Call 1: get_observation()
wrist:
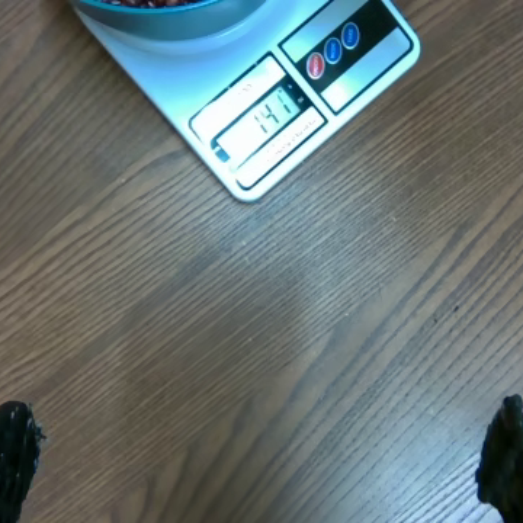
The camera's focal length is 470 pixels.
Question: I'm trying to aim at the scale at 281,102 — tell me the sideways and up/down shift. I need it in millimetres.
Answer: 8 mm right and 33 mm up

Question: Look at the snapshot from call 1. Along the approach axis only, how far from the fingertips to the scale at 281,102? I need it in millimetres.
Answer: 232 mm

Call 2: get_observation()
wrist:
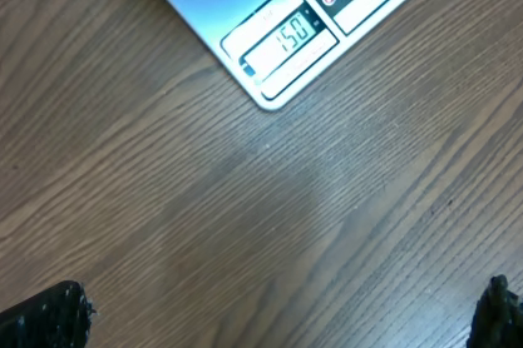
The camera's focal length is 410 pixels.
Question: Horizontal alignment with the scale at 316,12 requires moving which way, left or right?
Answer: right

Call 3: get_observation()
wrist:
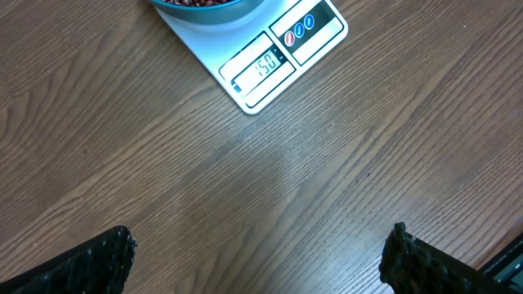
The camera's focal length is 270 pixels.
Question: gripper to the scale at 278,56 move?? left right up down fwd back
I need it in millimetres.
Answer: 17 mm right, 34 mm up and 234 mm forward

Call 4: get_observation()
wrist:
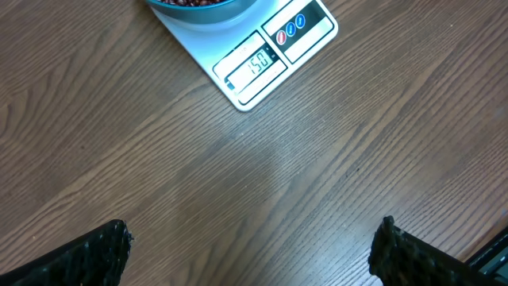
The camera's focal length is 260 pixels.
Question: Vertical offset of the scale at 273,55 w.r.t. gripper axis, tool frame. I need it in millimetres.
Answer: 34 mm up

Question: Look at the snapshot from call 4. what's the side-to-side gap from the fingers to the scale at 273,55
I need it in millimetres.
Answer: 21 mm right

